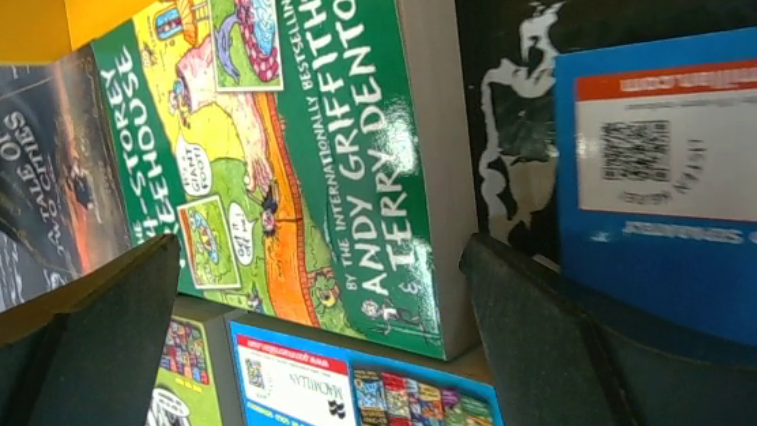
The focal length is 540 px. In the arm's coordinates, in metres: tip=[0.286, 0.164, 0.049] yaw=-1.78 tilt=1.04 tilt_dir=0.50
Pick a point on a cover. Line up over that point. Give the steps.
Cover: at (346, 423)
Spot straight below the gripper: (358, 238)
Offset right in the picture ~ -0.009 m
Offset up in the picture ~ -0.067 m
Picture right, in the arm's axes = (cos(yaw), sin(yaw)) = (cos(-1.78), sin(-1.78)) = (-0.208, -0.978)
Picture up, in the arm's axes = (-sin(yaw), cos(yaw)) = (0.978, -0.208)
Move = offset right * picture right + offset up * picture up = -0.009 * (-0.208, -0.978) + (-0.067) * (0.978, -0.208) = (-0.064, 0.023) m
New position = tip + move = (0.286, 0.164) + (-0.064, 0.023) = (0.222, 0.187) m
Length of the move = sqrt((-0.064)**2 + 0.023**2) = 0.068 m
Already lined up (within 0.02 m)? 0.068 >= 0.02, so no
